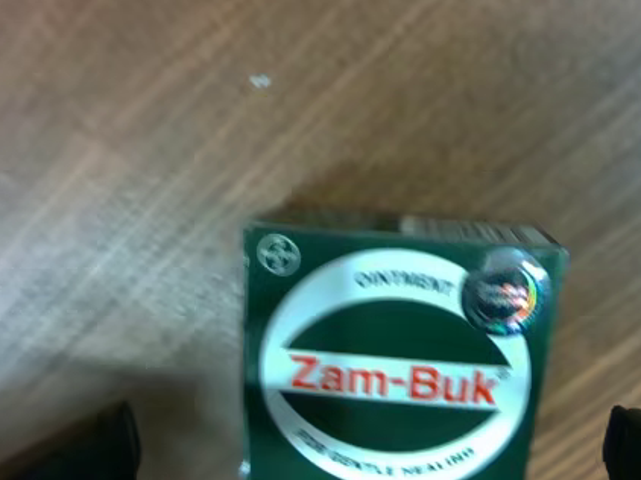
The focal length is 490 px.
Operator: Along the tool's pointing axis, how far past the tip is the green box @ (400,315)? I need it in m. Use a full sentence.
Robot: Counting only the direction the gripper points, the green box @ (400,315) is ahead of the jaw tips by 0.014 m.
